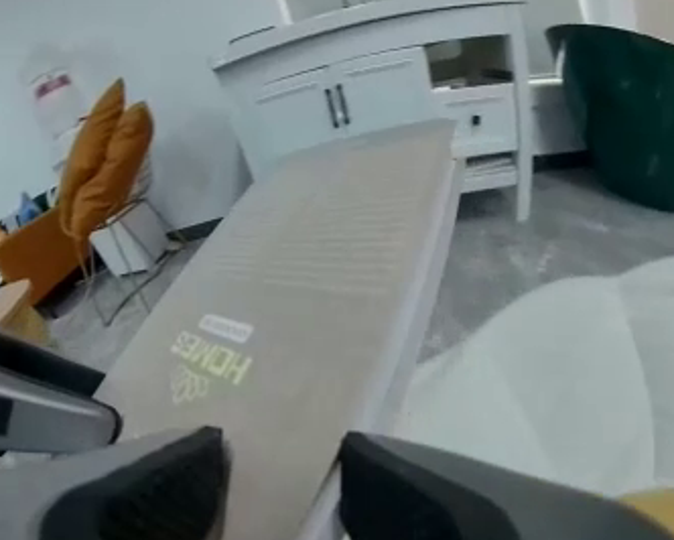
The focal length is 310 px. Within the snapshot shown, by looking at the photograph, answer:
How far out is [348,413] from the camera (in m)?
0.097

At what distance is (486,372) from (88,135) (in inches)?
51.72

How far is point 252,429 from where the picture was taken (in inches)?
3.93

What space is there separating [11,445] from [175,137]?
64.41 inches

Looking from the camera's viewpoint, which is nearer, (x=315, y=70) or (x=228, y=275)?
(x=228, y=275)

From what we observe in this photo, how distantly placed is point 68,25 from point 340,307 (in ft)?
6.493

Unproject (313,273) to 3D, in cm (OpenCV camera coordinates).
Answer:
(-1.0, 0.1, 13.1)

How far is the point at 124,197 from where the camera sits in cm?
85.6

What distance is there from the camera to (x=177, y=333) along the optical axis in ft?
0.442

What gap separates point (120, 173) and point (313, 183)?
0.932 meters

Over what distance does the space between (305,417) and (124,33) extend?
1.777 metres

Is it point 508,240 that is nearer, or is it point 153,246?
point 508,240

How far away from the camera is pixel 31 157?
134.2 centimetres

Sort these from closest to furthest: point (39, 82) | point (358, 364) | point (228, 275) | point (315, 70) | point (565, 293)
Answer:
point (358, 364) < point (228, 275) < point (565, 293) < point (315, 70) < point (39, 82)

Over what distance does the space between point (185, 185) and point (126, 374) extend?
163.2 cm

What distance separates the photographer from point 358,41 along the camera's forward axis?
2.559 feet

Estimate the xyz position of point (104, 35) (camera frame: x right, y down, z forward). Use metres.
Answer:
(-1.058, -1.165, 1.011)

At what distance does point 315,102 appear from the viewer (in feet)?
2.878

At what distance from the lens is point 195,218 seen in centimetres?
162.3

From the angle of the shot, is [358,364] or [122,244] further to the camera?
[122,244]

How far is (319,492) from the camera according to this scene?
0.269 feet

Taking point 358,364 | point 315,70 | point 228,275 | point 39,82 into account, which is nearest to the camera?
point 358,364

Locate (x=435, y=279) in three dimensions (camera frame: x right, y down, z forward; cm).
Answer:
(4.1, 0.4, 12.7)
